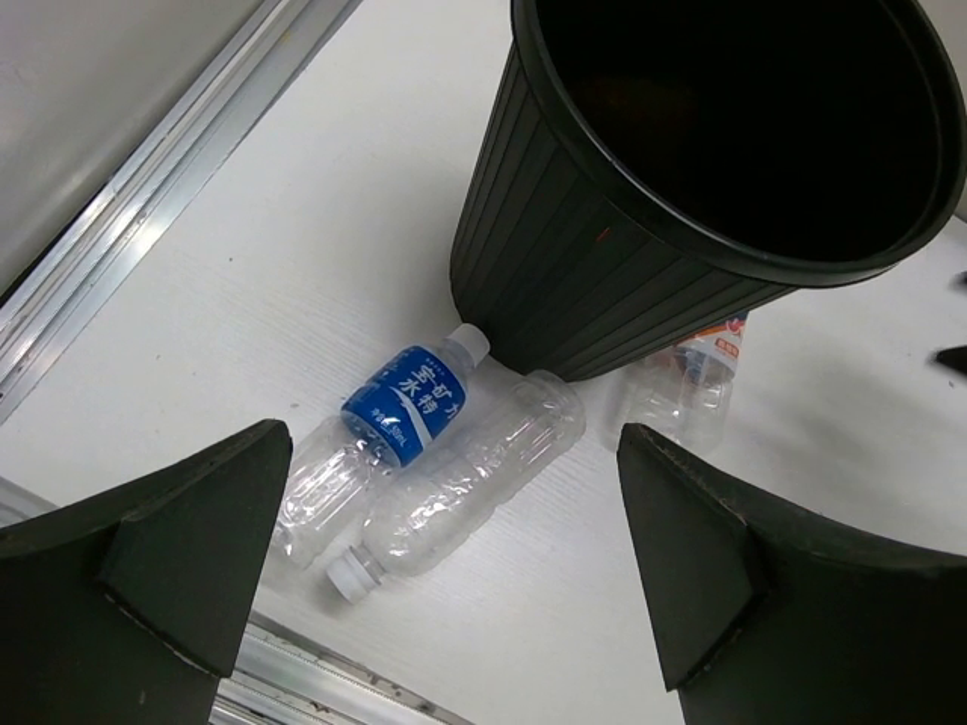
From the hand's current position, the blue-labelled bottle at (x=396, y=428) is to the left.
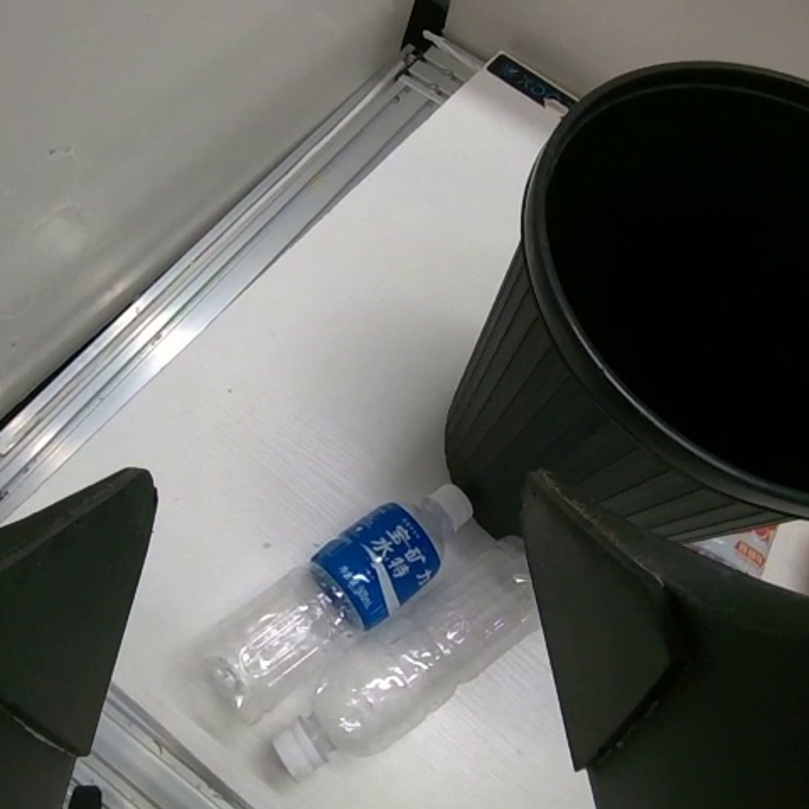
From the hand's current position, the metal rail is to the left.
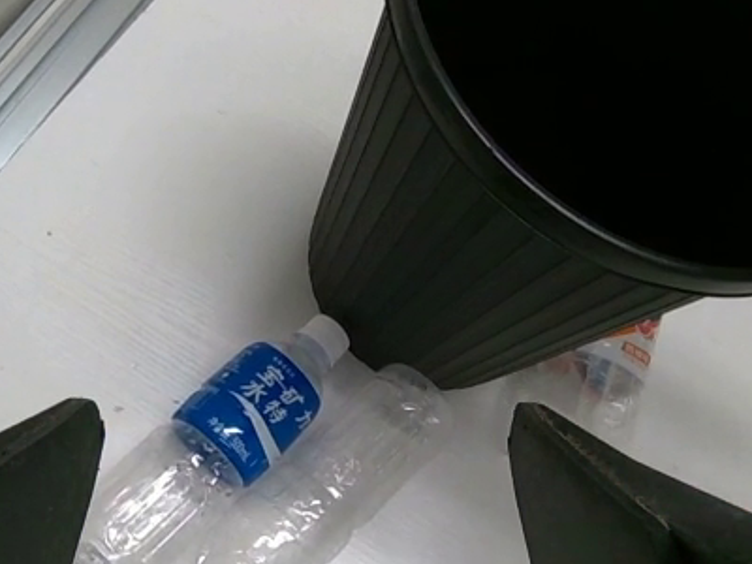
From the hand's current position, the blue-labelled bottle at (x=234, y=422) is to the left.
